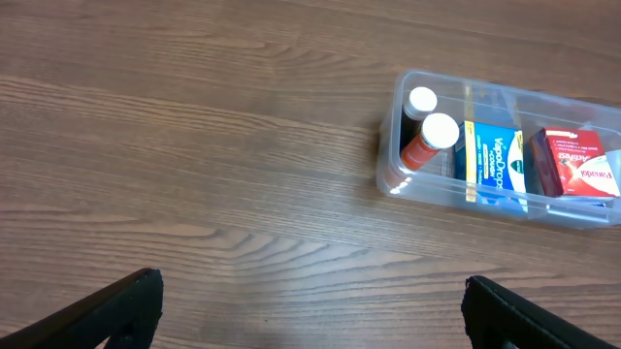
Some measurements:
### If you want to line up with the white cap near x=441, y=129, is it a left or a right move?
Right.

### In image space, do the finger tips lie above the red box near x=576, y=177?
No.

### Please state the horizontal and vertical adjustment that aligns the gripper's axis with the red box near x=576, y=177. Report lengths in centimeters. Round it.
31 cm right; 9 cm down.

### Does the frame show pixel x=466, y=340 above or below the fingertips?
Below.

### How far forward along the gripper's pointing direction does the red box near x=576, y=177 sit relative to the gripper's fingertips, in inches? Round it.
Approx. 10 in.

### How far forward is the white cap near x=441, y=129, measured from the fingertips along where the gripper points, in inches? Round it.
Approx. 8 in.

